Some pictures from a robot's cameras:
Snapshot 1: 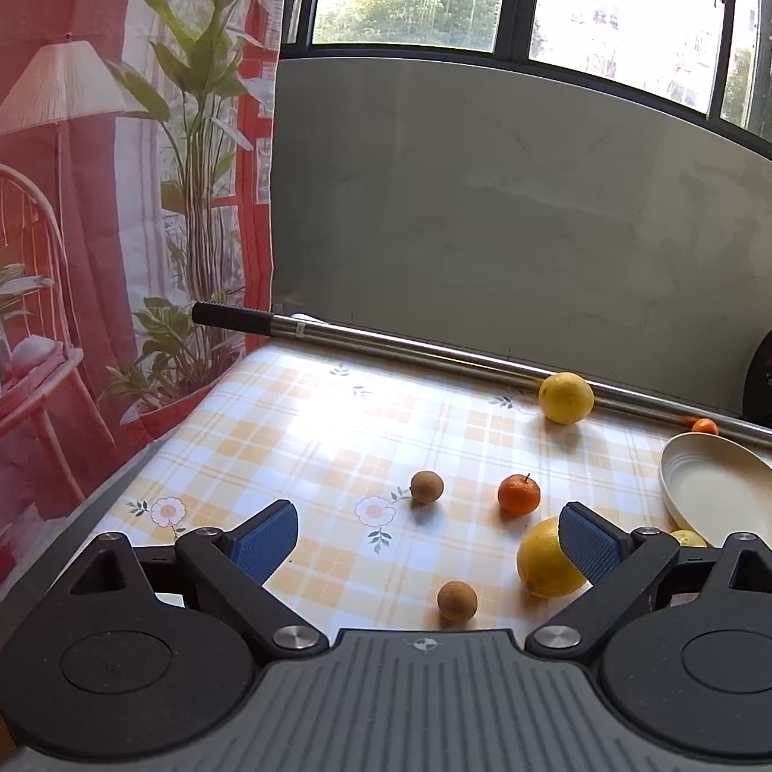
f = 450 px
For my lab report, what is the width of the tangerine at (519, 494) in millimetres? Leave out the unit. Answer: 36
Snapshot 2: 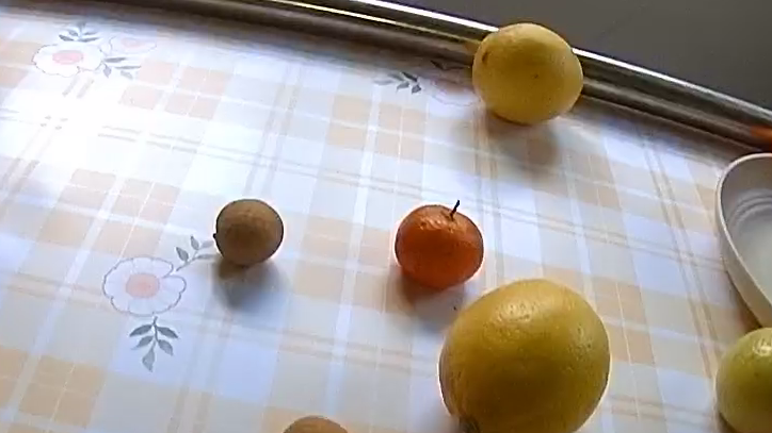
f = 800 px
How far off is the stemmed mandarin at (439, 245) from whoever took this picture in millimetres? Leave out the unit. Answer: 309
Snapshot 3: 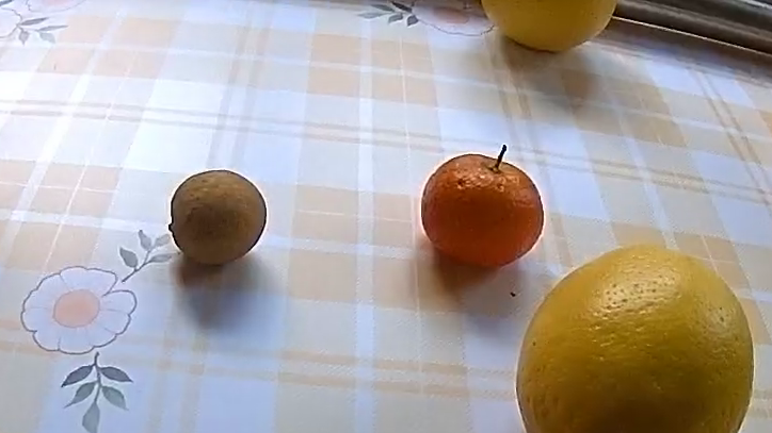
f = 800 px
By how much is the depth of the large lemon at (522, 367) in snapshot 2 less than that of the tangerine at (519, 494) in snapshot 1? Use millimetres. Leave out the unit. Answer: 101
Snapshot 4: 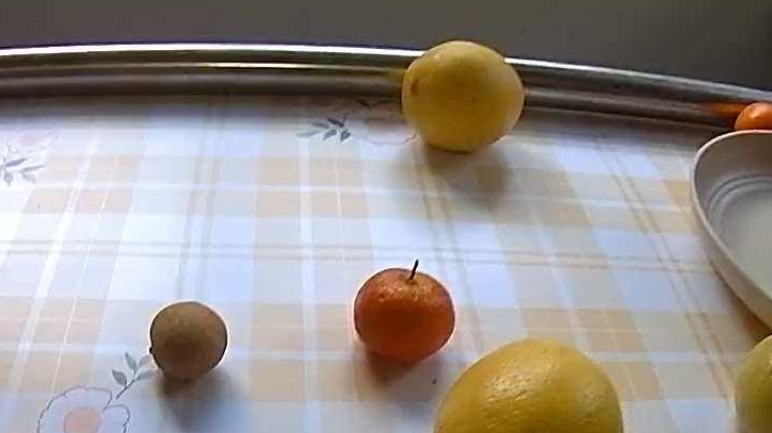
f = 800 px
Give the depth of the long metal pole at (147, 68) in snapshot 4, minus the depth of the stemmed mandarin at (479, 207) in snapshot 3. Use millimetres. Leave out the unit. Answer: 188
